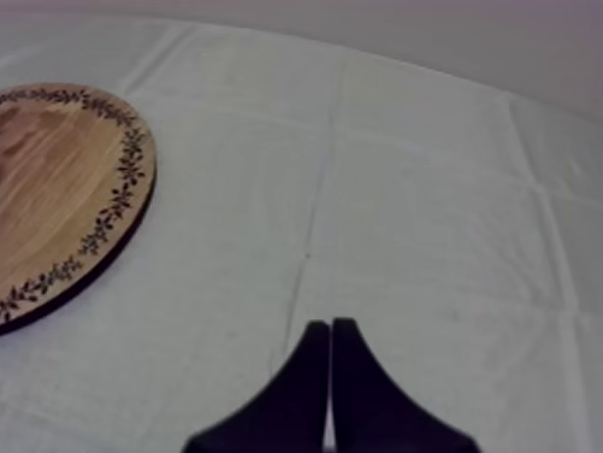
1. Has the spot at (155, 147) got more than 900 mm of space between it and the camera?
No
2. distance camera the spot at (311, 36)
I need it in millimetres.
About 593 mm
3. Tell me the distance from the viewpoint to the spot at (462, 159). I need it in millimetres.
About 464 mm
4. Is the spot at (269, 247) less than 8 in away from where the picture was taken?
No
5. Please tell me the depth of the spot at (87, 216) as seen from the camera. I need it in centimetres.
About 33.0 cm
